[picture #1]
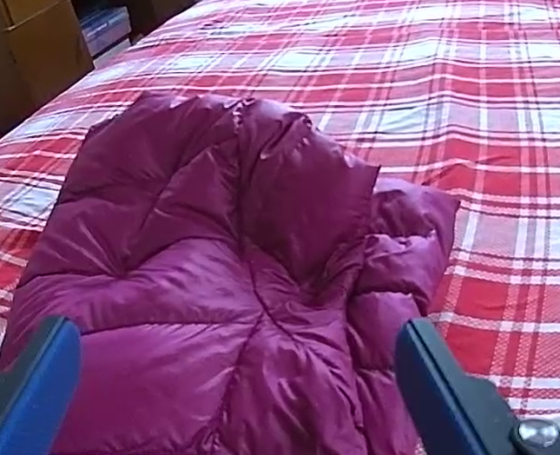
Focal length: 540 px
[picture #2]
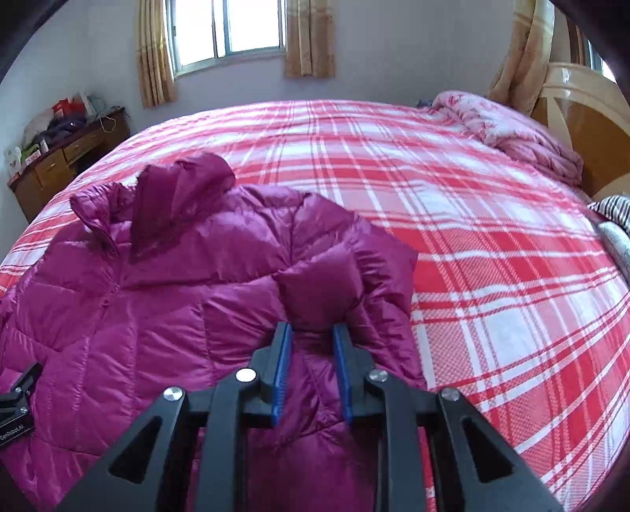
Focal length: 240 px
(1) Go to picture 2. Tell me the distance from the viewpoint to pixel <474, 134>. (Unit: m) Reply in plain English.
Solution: As far as I can tell, pixel <474, 134> is 0.521 m from the camera.
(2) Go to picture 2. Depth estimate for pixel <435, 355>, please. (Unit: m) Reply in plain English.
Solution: From where the picture was taken, pixel <435, 355> is about 0.126 m away.
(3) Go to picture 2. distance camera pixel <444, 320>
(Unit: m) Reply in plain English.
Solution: Seen from the camera, pixel <444, 320> lies at a depth of 0.143 m.
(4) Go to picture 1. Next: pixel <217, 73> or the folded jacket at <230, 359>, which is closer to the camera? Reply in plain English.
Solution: Between pixel <217, 73> and the folded jacket at <230, 359>, the one closer to the camera is the folded jacket at <230, 359>.
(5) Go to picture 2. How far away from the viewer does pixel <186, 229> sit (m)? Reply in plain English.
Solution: Pixel <186, 229> sits 0.172 m from the camera.
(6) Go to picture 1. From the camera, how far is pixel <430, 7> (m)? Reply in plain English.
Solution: The z-distance from the camera to pixel <430, 7> is 0.777 m.
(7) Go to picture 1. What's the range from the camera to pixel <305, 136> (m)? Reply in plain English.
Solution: The camera sees pixel <305, 136> at a depth of 0.300 m.
